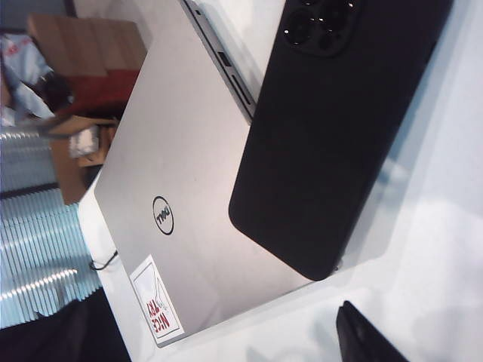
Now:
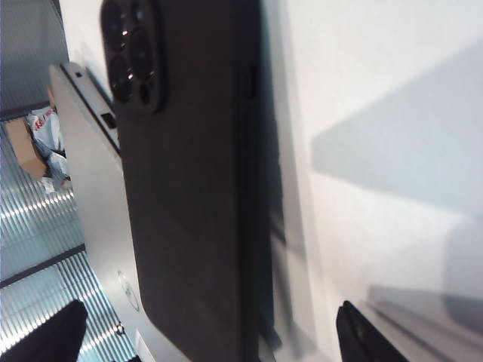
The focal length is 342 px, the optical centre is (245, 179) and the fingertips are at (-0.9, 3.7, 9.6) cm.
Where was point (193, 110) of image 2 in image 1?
[371, 62]
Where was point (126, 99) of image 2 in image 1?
[300, 42]
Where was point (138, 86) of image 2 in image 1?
[320, 35]
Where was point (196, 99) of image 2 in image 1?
[378, 55]
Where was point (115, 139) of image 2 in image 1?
[230, 75]
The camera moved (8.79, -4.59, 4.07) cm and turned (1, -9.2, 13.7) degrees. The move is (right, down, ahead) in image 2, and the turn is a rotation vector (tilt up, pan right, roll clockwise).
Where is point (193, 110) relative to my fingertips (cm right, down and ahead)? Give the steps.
Match in image 1: (371, 62)
Lens distortion: small
Without the rotation = (371, 62) rotated by (-1, 9.2, -13.7) degrees = (402, 26)
Disparity in x = 402 − 193 = 209 px
Pixels from centre = 402 − 245 = 157 px
Depth = (focal length × move right − pixels from centre × move ahead) ÷ disparity = (342 × 8.79 − 157 × 4.07) ÷ 209 = (3006.18 − 638.99) ÷ 209 = 2367.19 ÷ 209 = 11.3 cm
Right of the camera = (x − centre x) × depth ÷ focal length = (193 − 245) × 11.3 ÷ 342 = -1.7 cm
Down from the camera = (y − centre y) × depth ÷ focal length = (110 − 179) × 11.3 ÷ 342 = -2.3 cm
Offset = (right, down, depth) − fingertips = (-1.7, -2.3, 11.3) − (-0.9, 3.7, 9.6) = (-0.8, -6.0, 1.7) cm
Would the fingertips close on that exact spot? no
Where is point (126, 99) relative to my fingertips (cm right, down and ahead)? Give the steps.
Match in image 1: (300, 42)
Lens distortion: small
Without the rotation = (300, 42) rotated by (-1, 9.2, -13.7) degrees = (322, 29)
Disparity in x = 322 − 126 = 196 px
Pixels from centre = 322 − 245 = 77 px
Depth = (focal length × move right − pixels from centre × move ahead) ÷ disparity = (342 × 8.79 − 77 × 4.07) ÷ 196 = (3006.18 − 313.39) ÷ 196 = 2692.79 ÷ 196 = 13.7 cm
Right of the camera = (x − centre x) × depth ÷ focal length = (126 − 245) × 13.7 ÷ 342 = -4.8 cm
Down from the camera = (y − centre y) × depth ÷ focal length = (99 − 179) × 13.7 ÷ 342 = -3.2 cm
Offset = (right, down, depth) − fingertips = (-4.8, -3.2, 13.7) − (-0.9, 3.7, 9.6) = (-3.9, -6.9, 4.1) cm
Would the fingertips close on that exact spot? no
